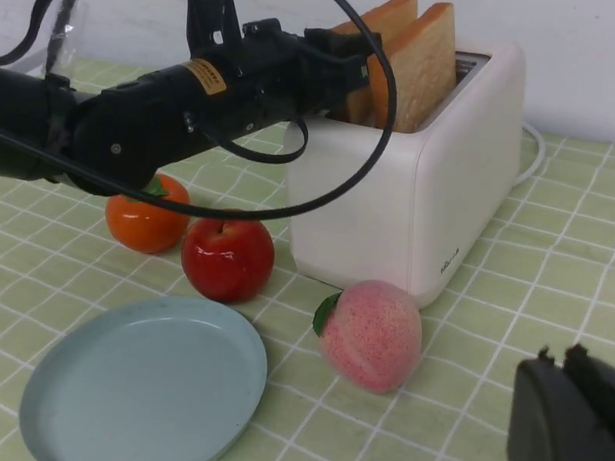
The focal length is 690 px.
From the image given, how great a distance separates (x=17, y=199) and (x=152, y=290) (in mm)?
278

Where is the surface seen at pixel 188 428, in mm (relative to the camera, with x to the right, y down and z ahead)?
(-87, 145, 503)

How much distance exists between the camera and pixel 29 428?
0.509 meters

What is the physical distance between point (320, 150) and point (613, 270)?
284 mm

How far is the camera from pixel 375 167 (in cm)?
49.7

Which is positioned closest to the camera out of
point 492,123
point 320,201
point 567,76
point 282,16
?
point 320,201

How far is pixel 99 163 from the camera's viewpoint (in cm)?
40.2

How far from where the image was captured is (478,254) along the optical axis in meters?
0.644

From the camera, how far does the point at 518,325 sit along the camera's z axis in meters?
0.567

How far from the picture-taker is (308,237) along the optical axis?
0.573 m

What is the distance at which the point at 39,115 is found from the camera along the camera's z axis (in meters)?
0.380

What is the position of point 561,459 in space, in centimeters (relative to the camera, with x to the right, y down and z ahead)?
(3.1, 2.8, 8.5)

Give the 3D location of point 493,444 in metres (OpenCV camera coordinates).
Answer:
(0.127, 0.146, 0.475)

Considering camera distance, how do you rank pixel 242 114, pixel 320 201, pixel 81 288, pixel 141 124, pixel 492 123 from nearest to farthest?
1. pixel 141 124
2. pixel 242 114
3. pixel 320 201
4. pixel 492 123
5. pixel 81 288

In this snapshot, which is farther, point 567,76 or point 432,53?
point 567,76

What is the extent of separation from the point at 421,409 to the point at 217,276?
0.195 metres

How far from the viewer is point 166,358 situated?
56.2 centimetres

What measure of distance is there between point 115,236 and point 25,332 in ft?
0.403

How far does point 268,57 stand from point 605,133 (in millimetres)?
486

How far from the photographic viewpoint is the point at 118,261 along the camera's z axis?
2.263 ft

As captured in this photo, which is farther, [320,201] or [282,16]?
[282,16]

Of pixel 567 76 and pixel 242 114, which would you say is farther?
pixel 567 76

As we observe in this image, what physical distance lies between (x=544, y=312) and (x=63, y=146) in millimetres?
397
